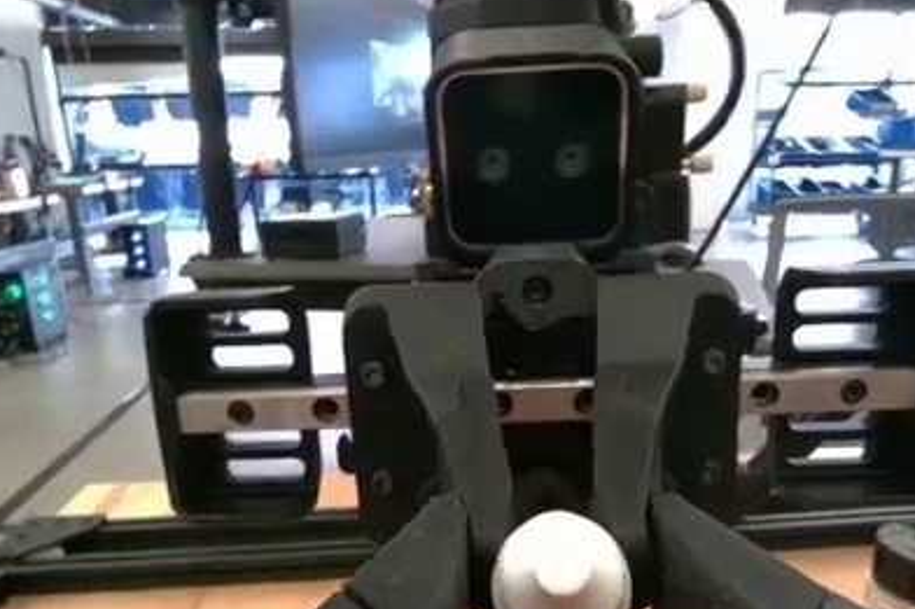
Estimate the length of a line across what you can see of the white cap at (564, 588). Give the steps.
Actual span ≈ 1.7 cm
Edges: (493, 588), (629, 588)
Span in the image = 629 - 493 = 136 px
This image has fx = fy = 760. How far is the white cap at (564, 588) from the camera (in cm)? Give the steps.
Distance = focal length · actual span / span in the image = 760 · 1.7 / 136 = 9.5 cm
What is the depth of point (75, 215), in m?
4.942
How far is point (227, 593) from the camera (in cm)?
51.7
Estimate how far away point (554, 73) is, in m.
0.170
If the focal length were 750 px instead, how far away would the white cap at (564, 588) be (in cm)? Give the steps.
Distance = focal length · actual span / span in the image = 750 · 1.7 / 136 = 9.4 cm
